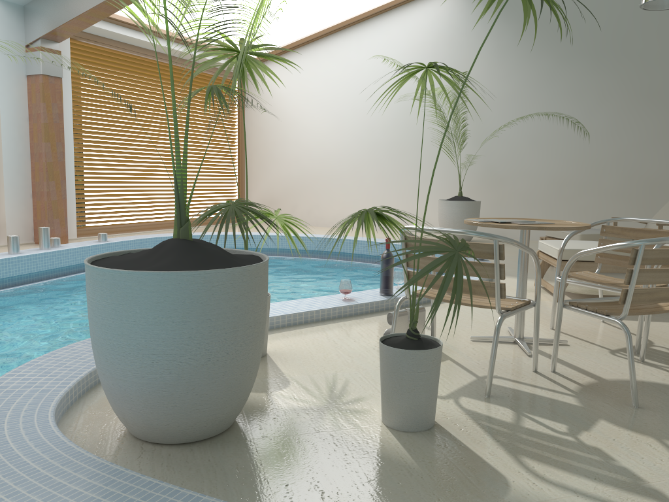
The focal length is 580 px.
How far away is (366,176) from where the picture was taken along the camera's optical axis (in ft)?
35.5

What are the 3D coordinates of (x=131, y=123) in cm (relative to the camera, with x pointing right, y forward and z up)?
(-340, 970, 213)

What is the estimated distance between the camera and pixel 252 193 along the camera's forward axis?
39.7ft

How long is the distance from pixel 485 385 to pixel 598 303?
73 cm

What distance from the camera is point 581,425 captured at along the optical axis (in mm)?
2286

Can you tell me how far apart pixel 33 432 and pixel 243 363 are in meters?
0.73

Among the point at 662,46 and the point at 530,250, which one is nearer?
the point at 530,250

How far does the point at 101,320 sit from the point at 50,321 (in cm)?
322

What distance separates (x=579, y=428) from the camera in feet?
7.42

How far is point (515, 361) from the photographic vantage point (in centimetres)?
308

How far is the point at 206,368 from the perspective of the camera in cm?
194

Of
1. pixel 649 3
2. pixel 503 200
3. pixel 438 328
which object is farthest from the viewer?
pixel 503 200

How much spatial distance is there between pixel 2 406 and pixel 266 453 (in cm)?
102

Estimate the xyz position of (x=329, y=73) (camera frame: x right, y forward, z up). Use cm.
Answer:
(-9, 1097, 336)

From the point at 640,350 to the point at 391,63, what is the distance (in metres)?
8.25

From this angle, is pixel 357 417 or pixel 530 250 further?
pixel 530 250

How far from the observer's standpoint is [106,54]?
919 centimetres

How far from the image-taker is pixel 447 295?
3015 millimetres

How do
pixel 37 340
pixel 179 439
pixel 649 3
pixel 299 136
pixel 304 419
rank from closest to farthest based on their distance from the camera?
pixel 179 439 < pixel 304 419 < pixel 37 340 < pixel 649 3 < pixel 299 136

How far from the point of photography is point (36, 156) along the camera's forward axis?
7.58 metres

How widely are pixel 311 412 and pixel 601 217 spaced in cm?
798

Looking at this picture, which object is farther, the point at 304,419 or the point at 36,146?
the point at 36,146

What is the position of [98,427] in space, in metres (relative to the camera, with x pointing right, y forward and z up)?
(-0.89, 2.19, -0.67)
